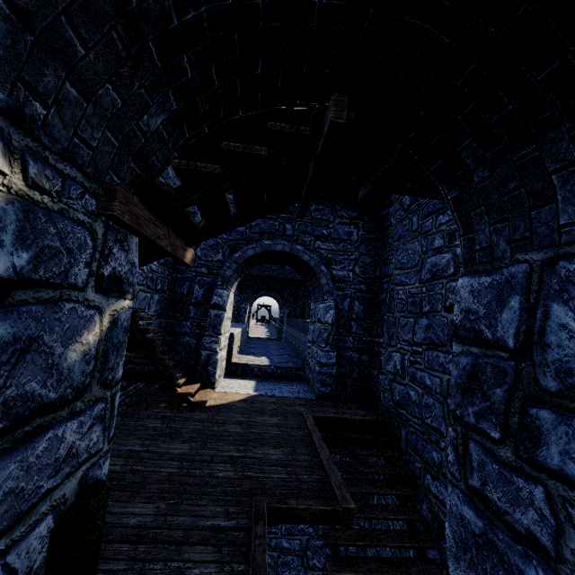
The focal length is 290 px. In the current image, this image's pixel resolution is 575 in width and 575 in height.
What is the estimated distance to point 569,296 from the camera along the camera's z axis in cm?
164

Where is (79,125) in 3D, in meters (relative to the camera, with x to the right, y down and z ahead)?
(-1.06, -0.83, 1.47)

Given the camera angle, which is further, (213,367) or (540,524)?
(213,367)

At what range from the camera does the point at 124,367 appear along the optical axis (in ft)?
19.2

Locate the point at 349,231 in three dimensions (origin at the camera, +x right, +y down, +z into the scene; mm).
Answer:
(1870, -1706, 8734)

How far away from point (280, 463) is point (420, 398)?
10.4ft

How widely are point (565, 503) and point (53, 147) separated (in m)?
3.18

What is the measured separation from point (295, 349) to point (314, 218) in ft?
23.9

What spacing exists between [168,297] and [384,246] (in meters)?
6.29

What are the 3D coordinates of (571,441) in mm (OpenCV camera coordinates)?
(1531, 830, 1548)

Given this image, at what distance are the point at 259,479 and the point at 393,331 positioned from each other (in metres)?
4.80

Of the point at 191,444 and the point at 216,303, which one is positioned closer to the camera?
the point at 191,444

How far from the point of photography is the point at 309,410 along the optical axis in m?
7.06

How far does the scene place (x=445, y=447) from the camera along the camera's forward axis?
4.92 metres

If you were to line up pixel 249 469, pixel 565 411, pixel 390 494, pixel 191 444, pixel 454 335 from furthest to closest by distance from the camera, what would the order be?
pixel 390 494
pixel 191 444
pixel 249 469
pixel 454 335
pixel 565 411

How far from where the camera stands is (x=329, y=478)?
3996 millimetres

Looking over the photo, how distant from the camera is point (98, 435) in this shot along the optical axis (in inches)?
79.7

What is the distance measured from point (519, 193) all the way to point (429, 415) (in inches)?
188

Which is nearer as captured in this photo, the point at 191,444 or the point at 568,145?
the point at 568,145

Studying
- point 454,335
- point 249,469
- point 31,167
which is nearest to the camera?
point 31,167

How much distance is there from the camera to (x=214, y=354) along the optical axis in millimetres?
7809

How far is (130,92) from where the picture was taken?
1.66 meters

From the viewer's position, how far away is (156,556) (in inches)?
101
